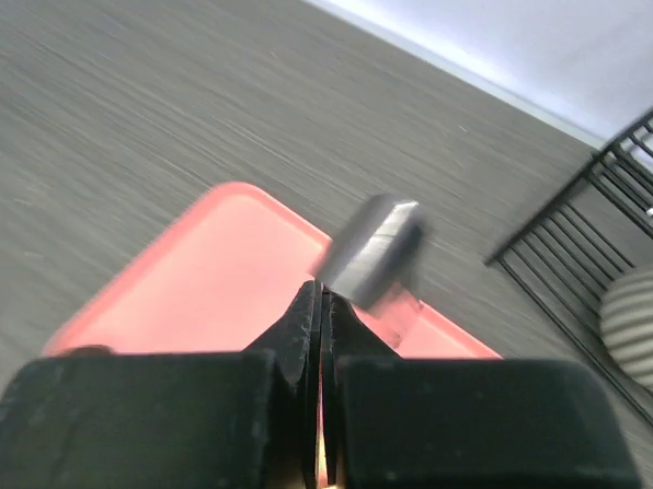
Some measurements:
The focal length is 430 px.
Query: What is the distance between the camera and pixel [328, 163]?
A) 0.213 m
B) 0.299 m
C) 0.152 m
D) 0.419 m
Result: D
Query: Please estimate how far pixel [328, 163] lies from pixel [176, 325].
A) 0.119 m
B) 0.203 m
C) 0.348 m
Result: B
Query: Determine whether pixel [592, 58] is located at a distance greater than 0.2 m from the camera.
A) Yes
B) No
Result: A
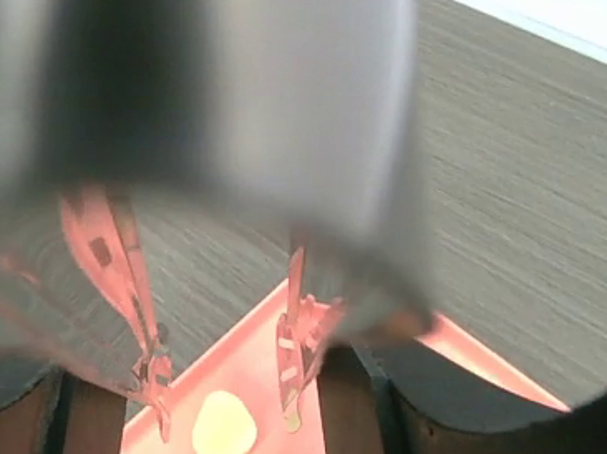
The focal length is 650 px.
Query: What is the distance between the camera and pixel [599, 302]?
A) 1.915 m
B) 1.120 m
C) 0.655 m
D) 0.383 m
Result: D
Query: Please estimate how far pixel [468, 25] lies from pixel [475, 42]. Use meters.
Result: 0.020 m
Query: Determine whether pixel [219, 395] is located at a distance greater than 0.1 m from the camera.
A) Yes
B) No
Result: A
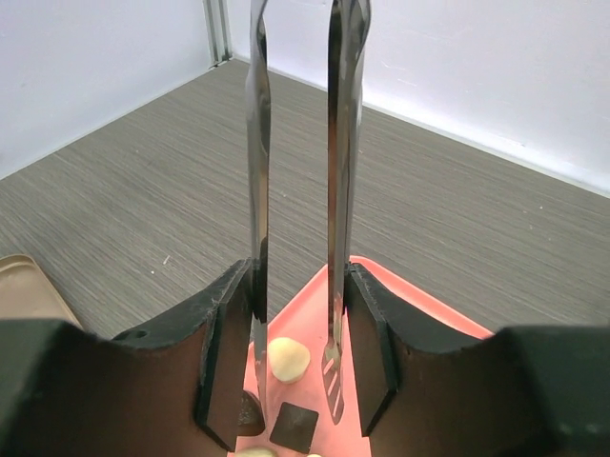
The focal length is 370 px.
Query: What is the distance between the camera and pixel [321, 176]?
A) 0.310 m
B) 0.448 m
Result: B
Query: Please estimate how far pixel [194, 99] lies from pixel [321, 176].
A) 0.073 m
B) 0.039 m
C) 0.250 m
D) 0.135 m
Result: C
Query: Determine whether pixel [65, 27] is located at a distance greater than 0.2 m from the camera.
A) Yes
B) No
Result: A
